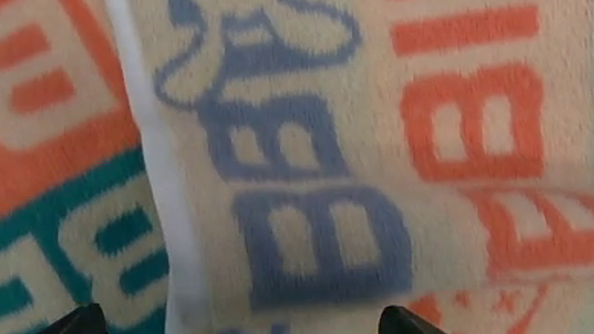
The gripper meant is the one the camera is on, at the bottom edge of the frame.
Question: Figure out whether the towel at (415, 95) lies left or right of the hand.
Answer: right

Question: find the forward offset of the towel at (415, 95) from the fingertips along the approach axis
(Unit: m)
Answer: 0.063

